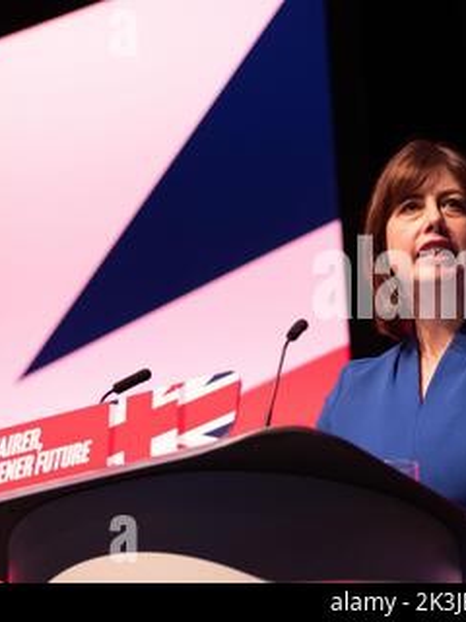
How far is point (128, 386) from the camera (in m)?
5.50
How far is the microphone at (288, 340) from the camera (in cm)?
549.8
